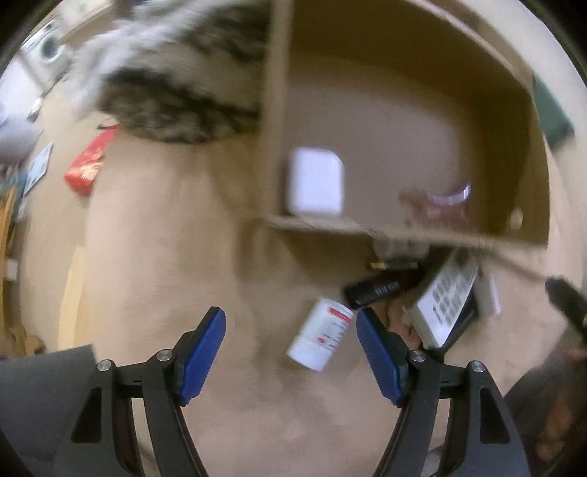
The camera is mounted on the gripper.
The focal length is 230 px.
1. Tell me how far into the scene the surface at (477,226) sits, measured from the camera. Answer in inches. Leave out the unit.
7.9
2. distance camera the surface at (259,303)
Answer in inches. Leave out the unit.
6.1
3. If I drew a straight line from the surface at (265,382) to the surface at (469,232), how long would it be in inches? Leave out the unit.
10.0
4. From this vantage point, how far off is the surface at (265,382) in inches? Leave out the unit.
5.7
